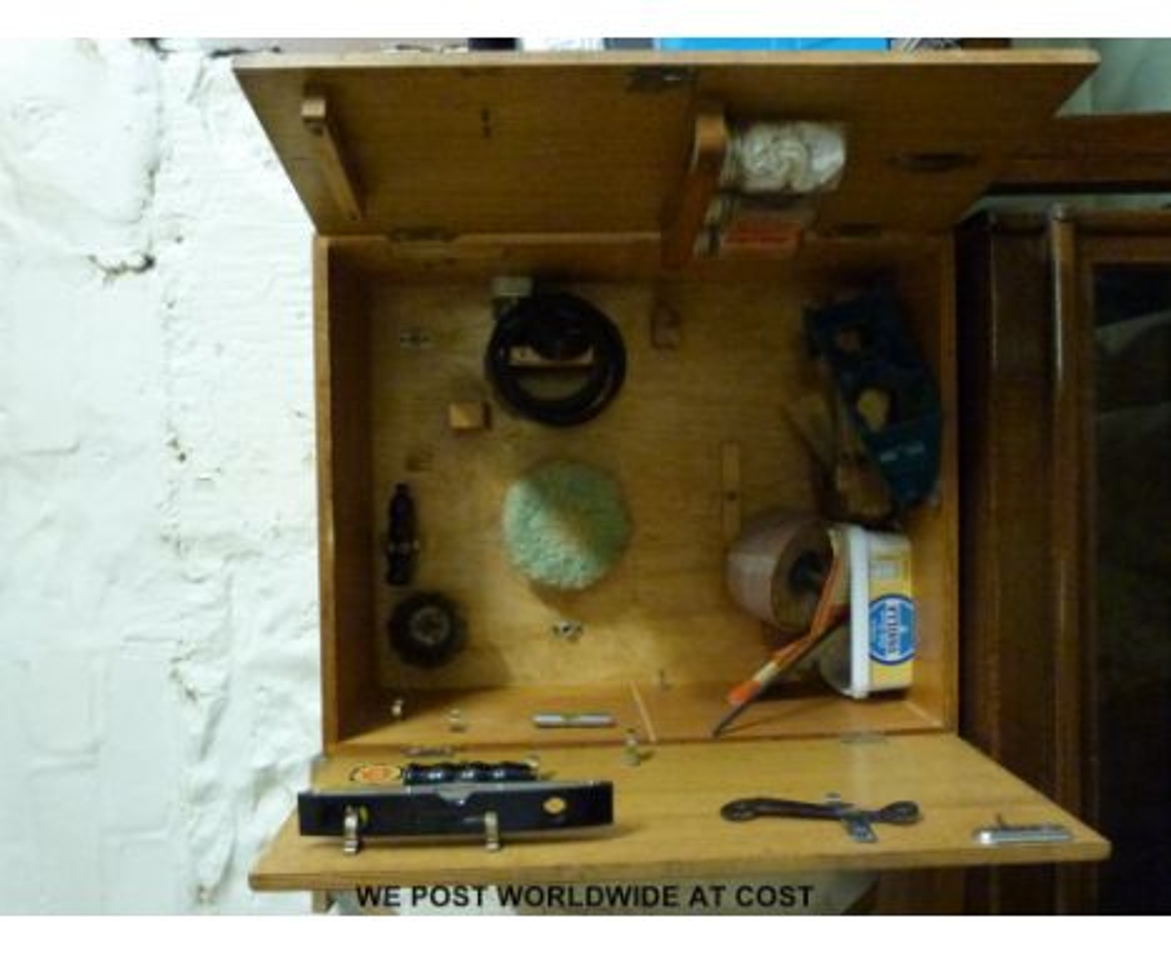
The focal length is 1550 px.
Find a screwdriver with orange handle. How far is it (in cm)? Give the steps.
Location: (789, 651)
Edges: (714, 734), (839, 561)
Apparent size = √((839 − 714)² + (734 − 561)²) = 213 px
True size ≈ 19.5 cm
Depth = focal length × true size / apparent size = 1550 × 19.5 / 213 = 141.9 cm
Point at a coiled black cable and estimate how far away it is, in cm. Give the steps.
Location: (556, 344)
Edges: (494, 329), (621, 386)
Apparent size = √((621 − 494)² + (386 − 329)²) = 139 px
True size ≈ 13.3 cm
Depth = focal length × true size / apparent size = 1550 × 13.3 / 139 = 148.3 cm
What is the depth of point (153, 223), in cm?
153.8
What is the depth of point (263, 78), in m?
1.116
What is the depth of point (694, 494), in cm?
152.0
